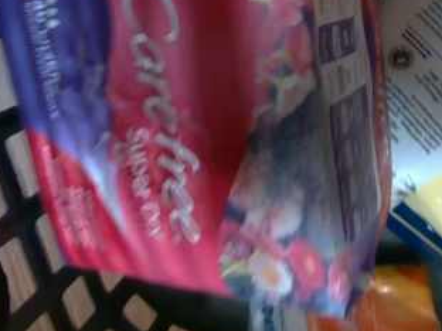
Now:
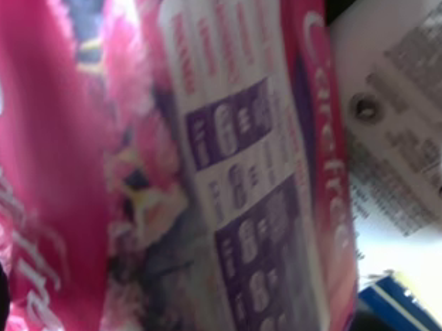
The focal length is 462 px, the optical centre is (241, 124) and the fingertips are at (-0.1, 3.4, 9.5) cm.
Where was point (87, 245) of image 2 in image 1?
[232, 128]
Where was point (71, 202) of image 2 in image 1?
[224, 95]
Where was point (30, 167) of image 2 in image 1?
[192, 74]
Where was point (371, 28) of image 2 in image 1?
out of view
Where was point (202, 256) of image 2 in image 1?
[322, 121]
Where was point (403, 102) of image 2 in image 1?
[427, 50]
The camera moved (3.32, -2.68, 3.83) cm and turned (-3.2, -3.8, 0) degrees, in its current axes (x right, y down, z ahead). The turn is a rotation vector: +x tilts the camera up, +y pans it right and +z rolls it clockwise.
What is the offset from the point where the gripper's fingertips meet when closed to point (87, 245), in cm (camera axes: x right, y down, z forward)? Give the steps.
Match in image 1: (232, 128)
Lens distortion: small
Corrected for the turn = (232, 128) rotated by (3.2, 3.8, 0) degrees = (263, 102)
Disparity in x = 263 - 87 = 176 px
Pixels from centre = 263 - 241 = 22 px
Depth = (focal length * move right - pixels from centre * move ahead) / disparity = (462 * 3.32 - 22 * 3.83) / 176 = (1533.84 - 84.26) / 176 = 1449.58 / 176 = 8.2 cm
Right of the camera = (x - centre x) * depth / focal length = (87 - 241) * 8.2 / 462 = -2.7 cm
Down from the camera = (y - centre y) * depth / focal length = (245 - 124) * 8.2 / 462 = 2.1 cm
From the fingertips = (right, down, depth) - fingertips = (-2.7, 2.1, 8.2) - (-0.1, 3.4, 9.5) = (-2.6, -1.3, -1.3) cm
Between the fingers? maybe
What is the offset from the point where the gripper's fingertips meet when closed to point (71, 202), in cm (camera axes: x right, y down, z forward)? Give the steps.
Match in image 1: (224, 95)
Lens distortion: small
Corrected for the turn = (224, 95) rotated by (3.2, 3.8, 0) degrees = (255, 69)
Disparity in x = 255 - 71 = 184 px
Pixels from centre = 255 - 241 = 14 px
Depth = (focal length * move right - pixels from centre * move ahead) / disparity = (462 * 3.32 - 14 * 3.83) / 184 = (1533.84 - 53.62) / 184 = 1480.22 / 184 = 8.0 cm
Right of the camera = (x - centre x) * depth / focal length = (71 - 241) * 8.0 / 462 = -2.9 cm
Down from the camera = (y - centre y) * depth / focal length = (202 - 124) * 8.0 / 462 = 1.4 cm
From the fingertips = (right, down, depth) - fingertips = (-2.9, 1.4, 8.0) - (-0.1, 3.4, 9.5) = (-2.8, -2.0, -1.5) cm
Between the fingers? no
